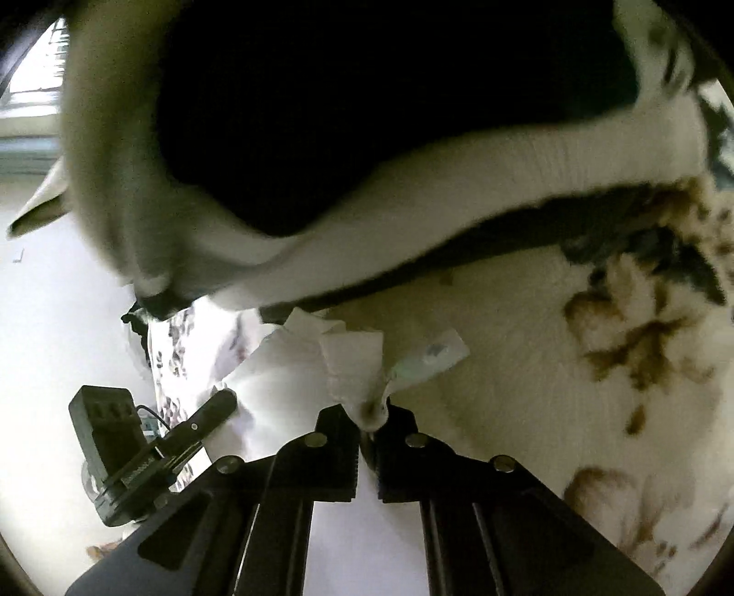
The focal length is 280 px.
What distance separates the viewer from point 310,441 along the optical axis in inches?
3.07

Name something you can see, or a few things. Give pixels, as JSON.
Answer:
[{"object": "small white care label", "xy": [434, 355]}]

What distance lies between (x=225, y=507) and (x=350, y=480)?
3.4 cm

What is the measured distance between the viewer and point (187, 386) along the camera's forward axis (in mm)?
347

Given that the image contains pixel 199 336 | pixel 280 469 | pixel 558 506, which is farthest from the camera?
pixel 199 336

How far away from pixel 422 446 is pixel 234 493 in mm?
55

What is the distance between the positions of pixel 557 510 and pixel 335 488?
0.188ft

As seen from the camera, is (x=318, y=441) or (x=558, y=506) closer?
(x=558, y=506)

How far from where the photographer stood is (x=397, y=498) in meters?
0.061

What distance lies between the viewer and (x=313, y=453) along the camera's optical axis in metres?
0.073

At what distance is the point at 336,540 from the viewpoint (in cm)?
15.0

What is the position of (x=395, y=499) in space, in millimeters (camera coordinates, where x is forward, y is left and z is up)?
(62, -7, -50)

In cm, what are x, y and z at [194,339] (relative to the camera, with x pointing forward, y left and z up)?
(31.2, 22.1, -3.9)

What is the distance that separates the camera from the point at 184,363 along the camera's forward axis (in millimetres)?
351

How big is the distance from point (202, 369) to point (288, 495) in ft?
0.998

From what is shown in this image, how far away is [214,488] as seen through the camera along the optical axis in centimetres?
5.5

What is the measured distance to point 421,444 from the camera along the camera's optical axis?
0.076 m

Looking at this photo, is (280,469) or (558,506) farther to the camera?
(280,469)
